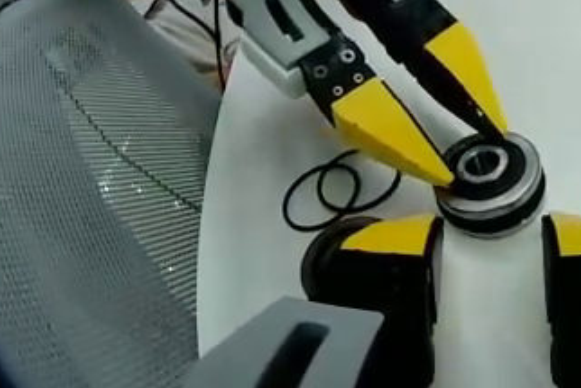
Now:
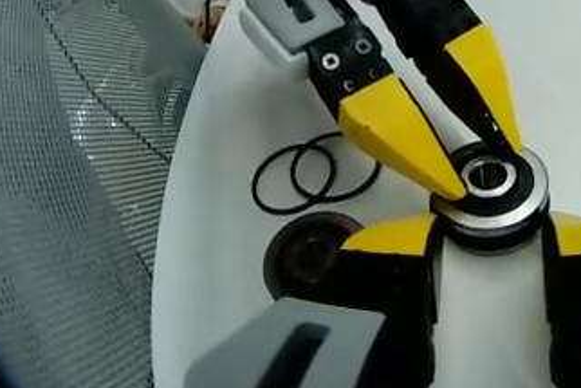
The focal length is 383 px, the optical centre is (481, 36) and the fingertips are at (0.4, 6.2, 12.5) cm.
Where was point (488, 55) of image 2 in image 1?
[466, 49]
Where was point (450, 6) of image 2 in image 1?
[426, 10]
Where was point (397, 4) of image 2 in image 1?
[382, 16]
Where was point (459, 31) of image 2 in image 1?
[436, 31]
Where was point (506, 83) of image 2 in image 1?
[485, 73]
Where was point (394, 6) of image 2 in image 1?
[380, 19]
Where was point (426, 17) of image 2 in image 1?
[407, 23]
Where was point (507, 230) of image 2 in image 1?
[504, 210]
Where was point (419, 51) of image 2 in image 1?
[407, 56]
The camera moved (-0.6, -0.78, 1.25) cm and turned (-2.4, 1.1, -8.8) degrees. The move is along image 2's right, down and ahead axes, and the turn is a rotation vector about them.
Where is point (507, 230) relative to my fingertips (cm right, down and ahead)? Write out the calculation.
Same point in image 1: (504, 210)
Lens distortion: too large to triangulate
Depth by eye ≈ 11.6 cm
Right of the camera ≈ 0.9 cm
Down from the camera ≈ 6.5 cm
From the fingertips = (right, down, depth) - fingertips = (0.9, 6.5, 11.6) - (0.4, 6.2, 12.5) = (0.5, 0.3, -0.9) cm
If I closed now, would that point be between the fingertips? yes
